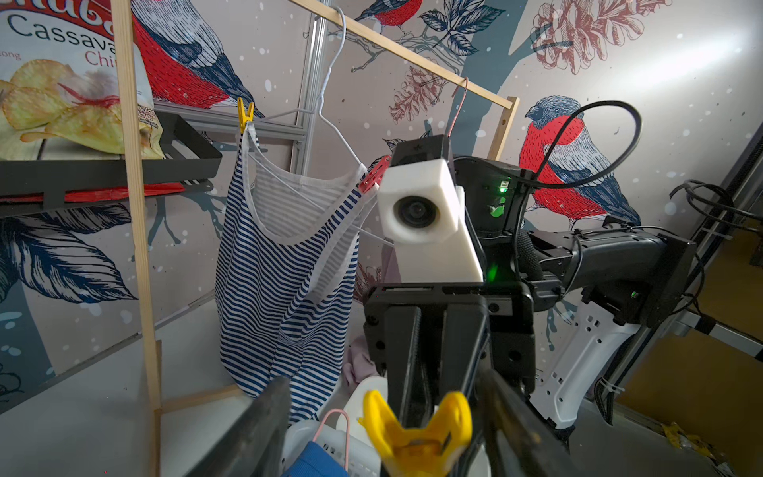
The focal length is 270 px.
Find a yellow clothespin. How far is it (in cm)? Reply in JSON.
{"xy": [417, 452], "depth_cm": 8.1}
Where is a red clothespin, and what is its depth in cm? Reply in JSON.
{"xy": [366, 184], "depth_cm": 33.9}
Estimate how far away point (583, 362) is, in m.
0.412
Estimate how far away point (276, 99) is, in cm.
71.8
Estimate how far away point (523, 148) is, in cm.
66.2
